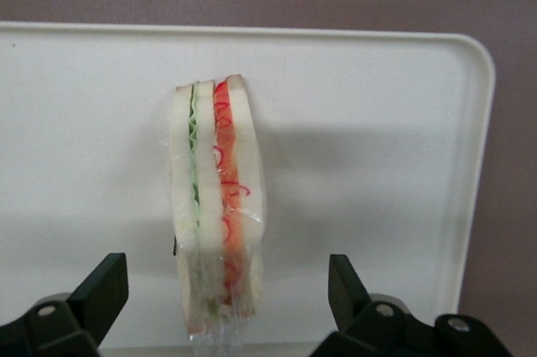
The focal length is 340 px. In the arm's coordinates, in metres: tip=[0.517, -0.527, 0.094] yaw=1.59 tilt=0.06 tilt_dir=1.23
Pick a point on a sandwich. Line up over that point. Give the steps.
Sandwich: pixel (217, 208)
Going straight down, the gripper lands at: (230, 256)
Error right in the picture ~ -0.007 m
Error up in the picture ~ 0.019 m
Picture right, in the arm's axes = (cos(yaw), sin(yaw)) = (cos(1.59), sin(1.59)) = (-0.019, 1.000)
Picture up, in the arm's axes = (-sin(yaw), cos(yaw)) = (-1.000, -0.019)
Move = error right * picture right + error up * picture up = -0.007 * (-0.019, 1.000) + 0.019 * (-1.000, -0.019) = (-0.019, -0.007) m
Target = tip + move = (0.517, -0.527) + (-0.019, -0.007) = (0.498, -0.534) m
Distance to move = sqrt((-0.019)**2 + (-0.007)**2) = 0.02025 m
Already lined up (within 0.02 m)? 0.02025 >= 0.02, so no
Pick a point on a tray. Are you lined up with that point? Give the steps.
Tray: pixel (369, 155)
Going straight down, the gripper lands at: (230, 256)
Error right in the picture ~ 0.103 m
Error up in the picture ~ 0.030 m
Picture right, in the arm's axes = (cos(yaw), sin(yaw)) = (cos(1.59), sin(1.59)) = (-0.019, 1.000)
Picture up, in the arm's axes = (-sin(yaw), cos(yaw)) = (-1.000, -0.019)
Move = error right * picture right + error up * picture up = 0.103 * (-0.019, 1.000) + 0.030 * (-1.000, -0.019) = (-0.032, 0.102) m
Target = tip + move = (0.517, -0.527) + (-0.032, 0.102) = (0.485, -0.425) m
Distance to move = sqrt((-0.032)**2 + 0.102**2) = 0.107 m
Lined up (within 0.02 m)? 0.107 >= 0.02, so no
